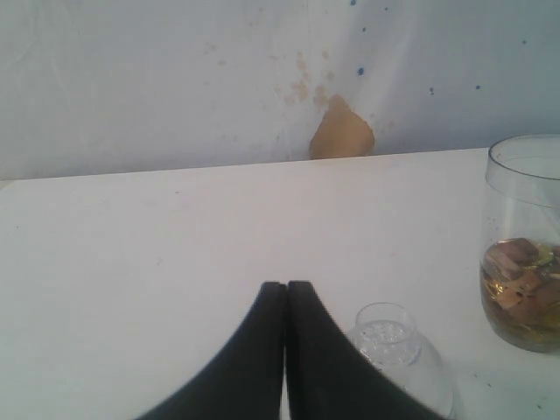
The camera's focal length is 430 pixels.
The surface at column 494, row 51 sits 65.8 cm from the camera.
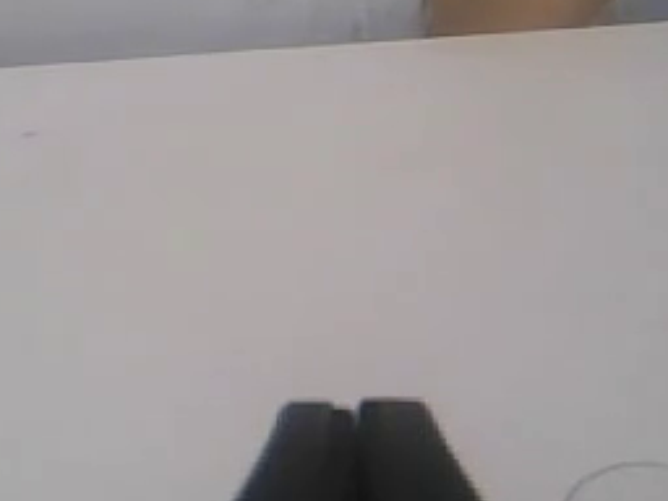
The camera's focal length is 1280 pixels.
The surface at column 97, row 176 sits 59.7 cm from the camera.
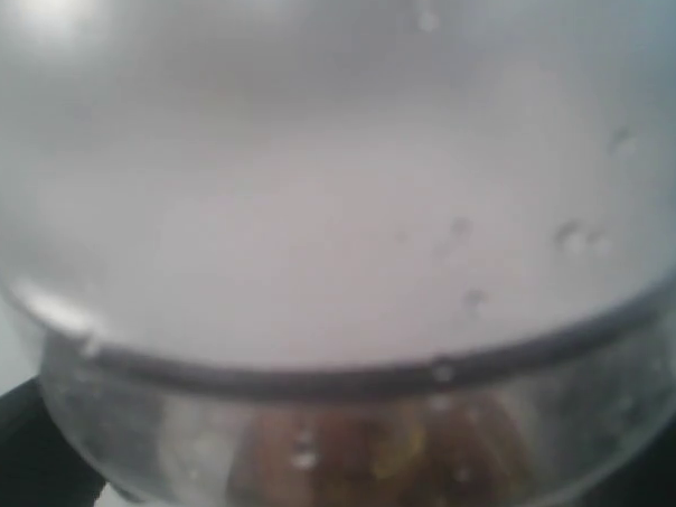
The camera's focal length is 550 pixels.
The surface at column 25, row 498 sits 8.5 cm from the camera.
